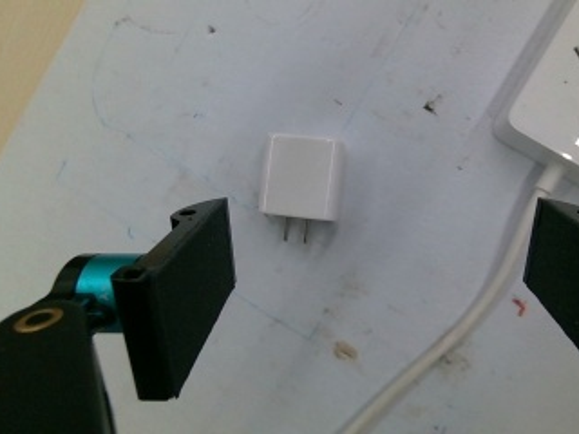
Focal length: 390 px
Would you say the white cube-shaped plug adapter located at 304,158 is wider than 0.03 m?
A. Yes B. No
A.
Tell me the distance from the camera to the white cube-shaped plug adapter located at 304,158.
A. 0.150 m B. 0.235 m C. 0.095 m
B.
